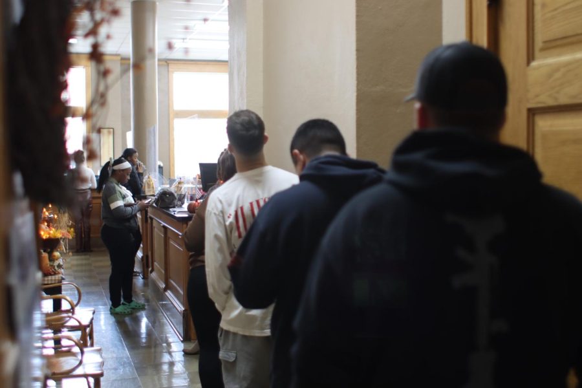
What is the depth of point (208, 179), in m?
7.613
